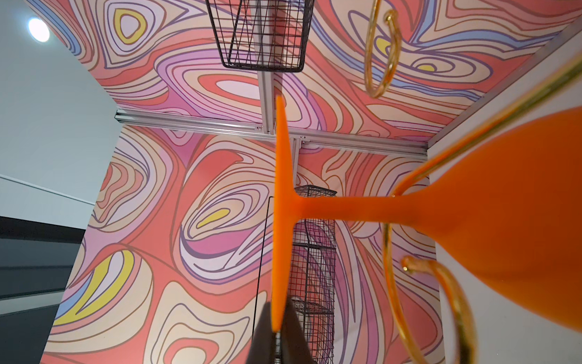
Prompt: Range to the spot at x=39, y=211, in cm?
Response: 152

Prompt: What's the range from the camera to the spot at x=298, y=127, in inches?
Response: 28

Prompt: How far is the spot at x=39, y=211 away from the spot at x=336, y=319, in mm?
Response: 2073

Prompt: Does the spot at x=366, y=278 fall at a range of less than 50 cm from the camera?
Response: No.

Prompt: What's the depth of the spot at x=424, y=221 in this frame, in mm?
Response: 93

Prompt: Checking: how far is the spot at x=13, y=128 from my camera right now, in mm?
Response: 1279

